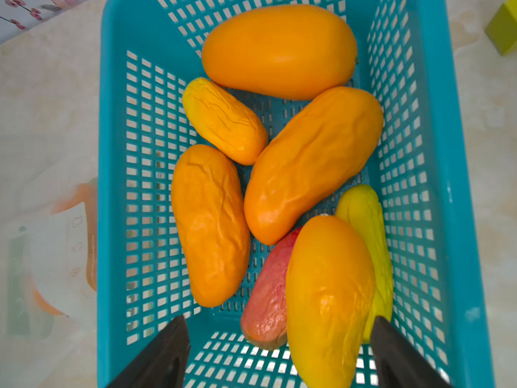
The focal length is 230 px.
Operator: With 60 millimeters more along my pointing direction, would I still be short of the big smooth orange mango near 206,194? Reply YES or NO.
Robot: YES
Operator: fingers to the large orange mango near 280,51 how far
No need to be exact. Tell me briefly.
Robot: I estimate 187 millimeters.
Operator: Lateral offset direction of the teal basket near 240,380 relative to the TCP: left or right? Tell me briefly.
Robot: It's left for the teal basket.
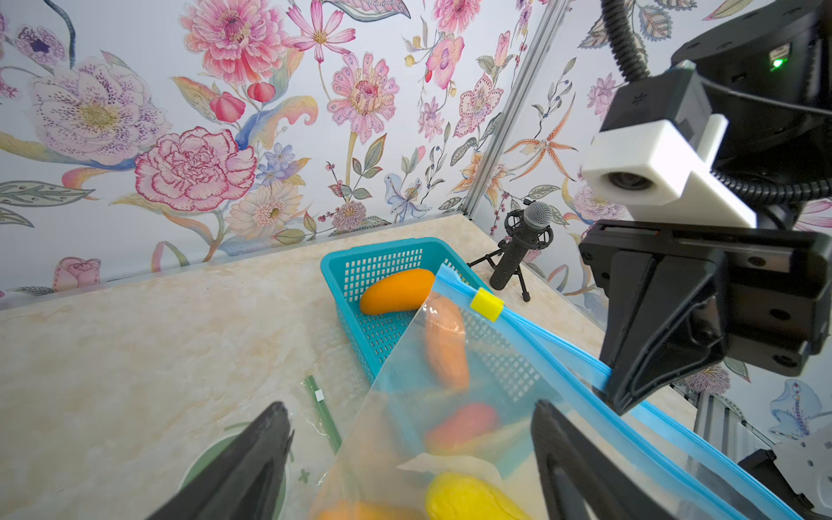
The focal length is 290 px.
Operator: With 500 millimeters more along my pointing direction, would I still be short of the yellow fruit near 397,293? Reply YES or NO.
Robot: NO
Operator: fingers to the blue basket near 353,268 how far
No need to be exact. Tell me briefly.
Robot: I estimate 402 millimeters.
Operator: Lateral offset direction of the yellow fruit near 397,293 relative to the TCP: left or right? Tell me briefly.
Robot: It's left for the yellow fruit near 397,293.
